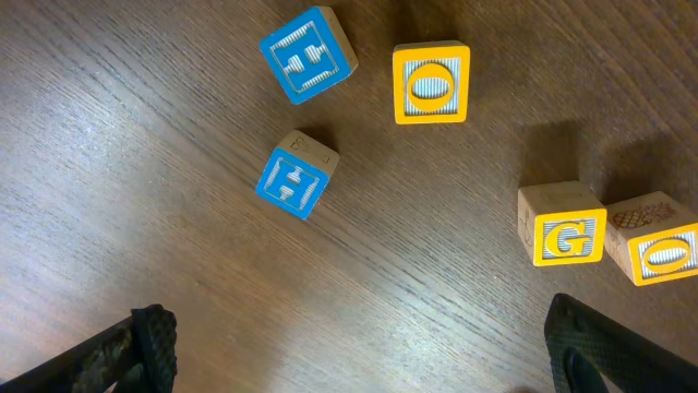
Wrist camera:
Estimate how far from the lens the spot at (676, 158) is. Use centimetres. Return JSON. -> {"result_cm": 17.2}
how much deeper in the frame is the spot at (472, 116) than the spot at (321, 26)
Use centimetres. Return JSON. -> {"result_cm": 3.8}
Along the viewing direction, how far away is the spot at (350, 233) (centimetres)? Return JSON. -> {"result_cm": 22.0}
Guess how far the spot at (73, 278) is from the lens. Use centimetres. Return JSON. -> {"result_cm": 27.9}
Need the closer of the spot at (88, 357) and the spot at (96, 144) to the camera. Return JSON. -> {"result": "spot at (88, 357)"}
What is the distance between the spot at (73, 278) and the spot at (321, 26), measured point to point (centimetres)? Return JSON. -> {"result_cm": 28.4}
